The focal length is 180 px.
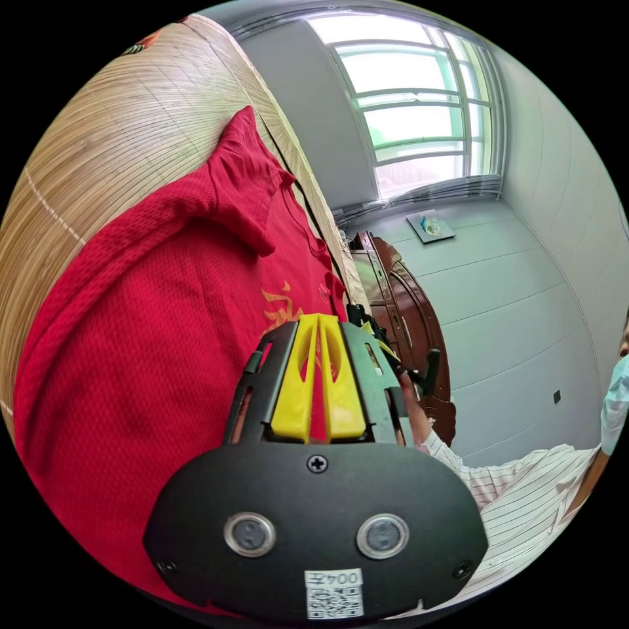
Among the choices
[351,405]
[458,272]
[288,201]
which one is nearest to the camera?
[351,405]

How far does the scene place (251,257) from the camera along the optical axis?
8.15 inches

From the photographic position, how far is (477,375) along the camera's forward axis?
1377 millimetres

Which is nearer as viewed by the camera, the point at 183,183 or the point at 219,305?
the point at 183,183

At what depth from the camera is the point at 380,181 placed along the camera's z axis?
223.7cm

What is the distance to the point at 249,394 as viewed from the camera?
7.5cm

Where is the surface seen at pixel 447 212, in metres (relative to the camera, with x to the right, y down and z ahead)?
(2.091, -1.709, 2.215)

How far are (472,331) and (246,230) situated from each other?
7.348 ft

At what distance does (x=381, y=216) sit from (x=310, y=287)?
289.4cm

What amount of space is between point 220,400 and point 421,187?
3348mm

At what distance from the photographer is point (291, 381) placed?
0.079m

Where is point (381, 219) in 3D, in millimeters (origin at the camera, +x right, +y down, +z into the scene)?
(1054, -1610, 2624)

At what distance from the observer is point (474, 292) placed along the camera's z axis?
1686 mm

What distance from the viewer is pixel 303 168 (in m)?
0.835

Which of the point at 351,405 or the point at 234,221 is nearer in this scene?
the point at 351,405

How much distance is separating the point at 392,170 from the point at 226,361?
3.176 meters

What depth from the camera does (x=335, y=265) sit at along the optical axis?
0.903 m

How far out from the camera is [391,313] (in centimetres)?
173.7

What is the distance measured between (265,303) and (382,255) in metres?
2.341

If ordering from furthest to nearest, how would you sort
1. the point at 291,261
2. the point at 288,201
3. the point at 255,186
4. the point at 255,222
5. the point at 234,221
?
the point at 288,201 → the point at 291,261 → the point at 255,186 → the point at 255,222 → the point at 234,221

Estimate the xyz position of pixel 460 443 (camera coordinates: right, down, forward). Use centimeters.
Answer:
(136.9, 117.3, 118.7)

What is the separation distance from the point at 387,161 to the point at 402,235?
1.114 metres

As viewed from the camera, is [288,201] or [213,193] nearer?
[213,193]
